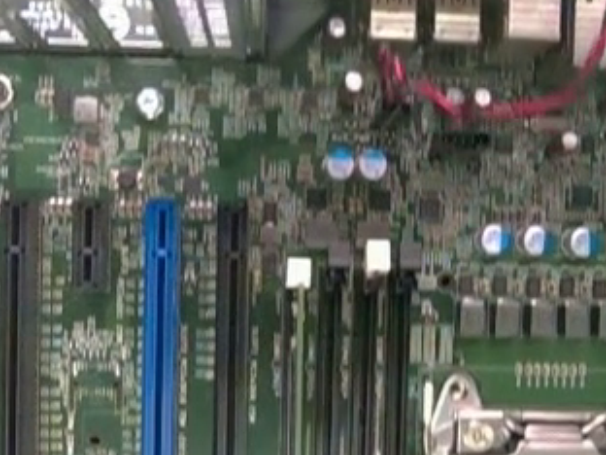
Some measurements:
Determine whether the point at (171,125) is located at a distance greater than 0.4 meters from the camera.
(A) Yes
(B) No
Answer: B
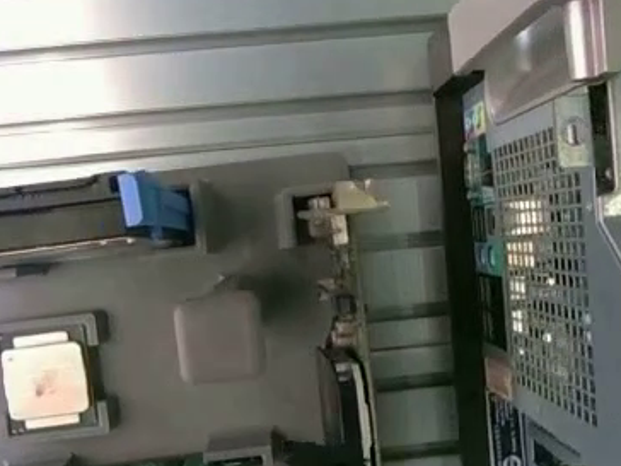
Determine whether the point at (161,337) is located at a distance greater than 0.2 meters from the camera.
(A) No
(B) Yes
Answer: B
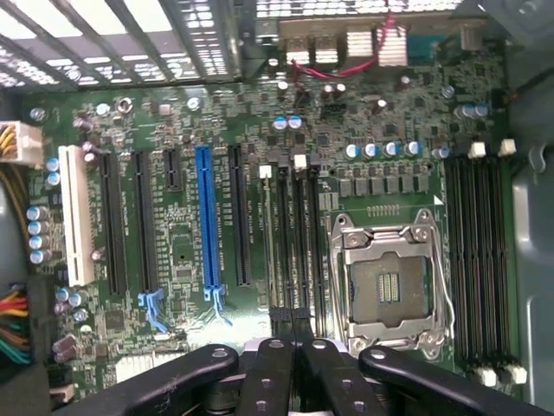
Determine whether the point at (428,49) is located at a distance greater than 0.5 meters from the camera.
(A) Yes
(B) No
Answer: B
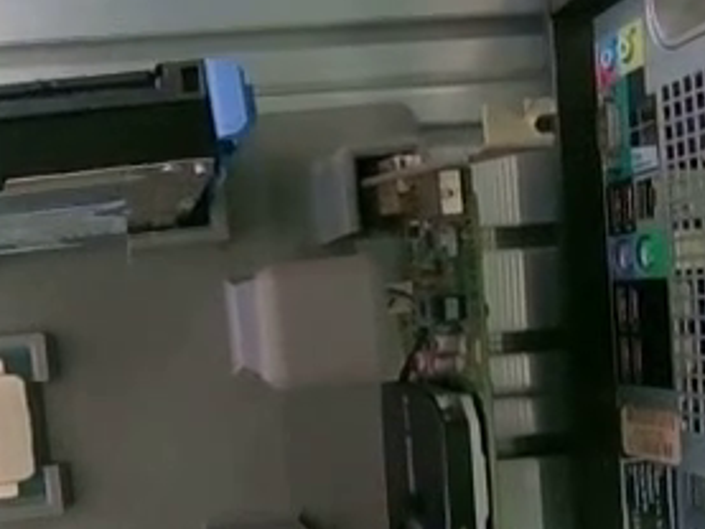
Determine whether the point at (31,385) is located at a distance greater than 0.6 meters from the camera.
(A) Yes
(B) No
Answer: B
